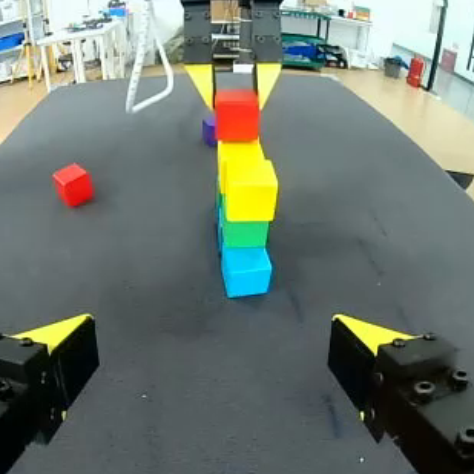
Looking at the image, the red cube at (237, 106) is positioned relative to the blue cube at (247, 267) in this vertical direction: up.
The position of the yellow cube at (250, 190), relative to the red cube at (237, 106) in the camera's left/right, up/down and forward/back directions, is 7 mm right, 59 mm down and 20 mm back.
